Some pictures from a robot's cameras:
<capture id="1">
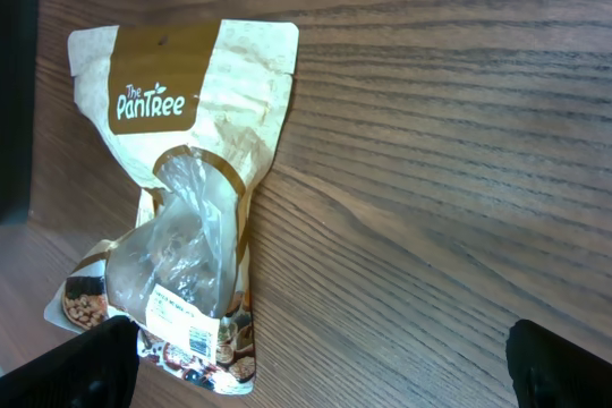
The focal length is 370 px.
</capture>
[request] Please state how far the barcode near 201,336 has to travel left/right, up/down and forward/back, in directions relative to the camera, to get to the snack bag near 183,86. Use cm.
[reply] left: 0.1, then up: 13.8, then back: 2.2
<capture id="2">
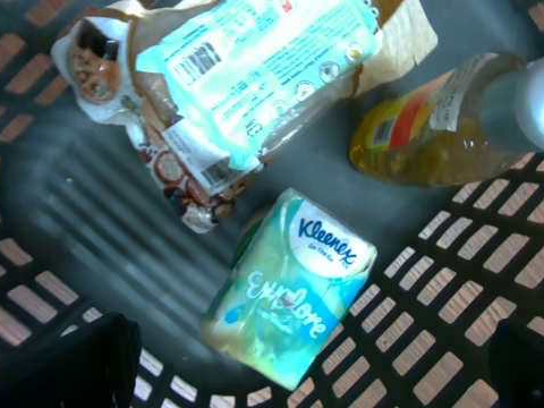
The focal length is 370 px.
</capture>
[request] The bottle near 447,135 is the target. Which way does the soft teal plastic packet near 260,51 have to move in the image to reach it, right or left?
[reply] right
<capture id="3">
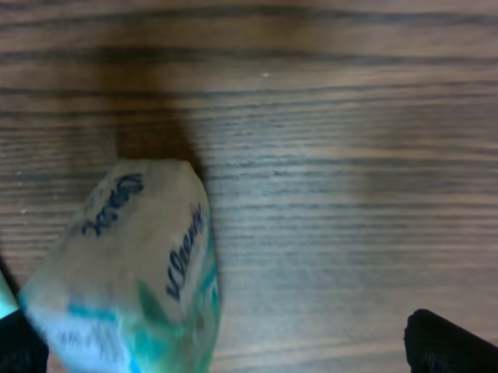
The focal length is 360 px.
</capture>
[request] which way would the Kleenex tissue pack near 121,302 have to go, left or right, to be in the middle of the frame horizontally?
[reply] right
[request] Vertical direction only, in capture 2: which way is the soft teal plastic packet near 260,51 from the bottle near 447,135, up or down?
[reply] up
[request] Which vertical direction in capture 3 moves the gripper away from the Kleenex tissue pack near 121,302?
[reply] down
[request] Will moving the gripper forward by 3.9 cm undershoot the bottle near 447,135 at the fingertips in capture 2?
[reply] Yes
